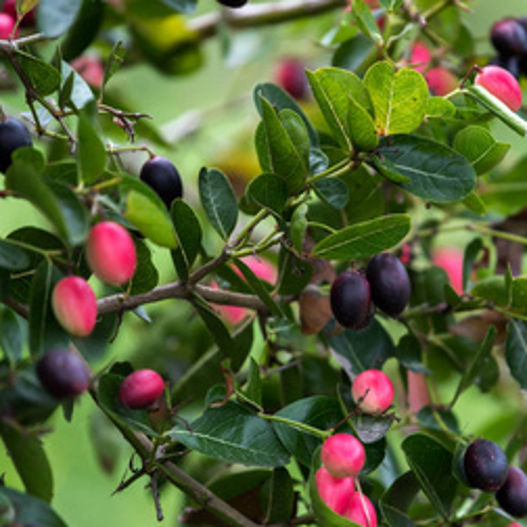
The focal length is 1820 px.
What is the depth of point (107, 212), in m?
0.503
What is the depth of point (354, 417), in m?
0.553
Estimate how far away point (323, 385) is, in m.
0.614
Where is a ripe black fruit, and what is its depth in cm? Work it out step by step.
Location: (390, 283)
Edge pixels: (379, 254), (398, 314)
Apparent size = √((398 − 379)² + (314 − 254)²) = 63 px
Physical size ≈ 1.9 cm
Depth = focal length × physical size ÷ apparent size = 1820 × 1.9 ÷ 63 = 54.9 cm
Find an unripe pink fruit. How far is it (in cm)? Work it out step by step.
Location: (111, 254)
Edge pixels: (101, 222), (120, 283)
Apparent size = √((120 − 101)² + (283 − 222)²) = 64 px
Physical size ≈ 1.7 cm
Depth = focal length × physical size ÷ apparent size = 1820 × 1.7 ÷ 64 = 48.3 cm
